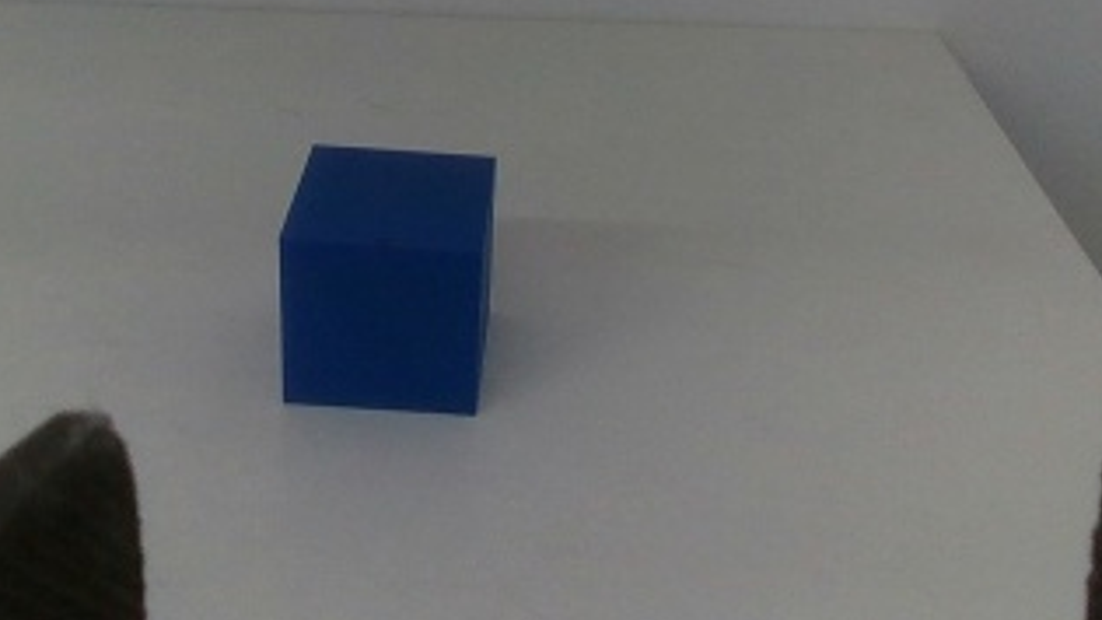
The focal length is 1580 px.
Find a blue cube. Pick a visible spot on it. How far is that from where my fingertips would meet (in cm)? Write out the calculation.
Where the fingertips would meet: pixel (631, 517), depth ≈ 11.9 cm
Blue cube: pixel (386, 281), depth ≈ 39.6 cm
Ahead = object depth - fingertip depth = 39.6 - 11.9 = 27.7 cm
Right of the fingertips ≈ -4.6 cm
Down from the fingertips ≈ 1.5 cm
Distance = sqrt(ahead^2 + right^2 + down^2) = sqrt(27.7^2 + (-4.6)^2 + 1.5^2) = 28.1 cm
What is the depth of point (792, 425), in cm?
42.7
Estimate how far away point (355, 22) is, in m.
0.648
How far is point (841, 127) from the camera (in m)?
0.594
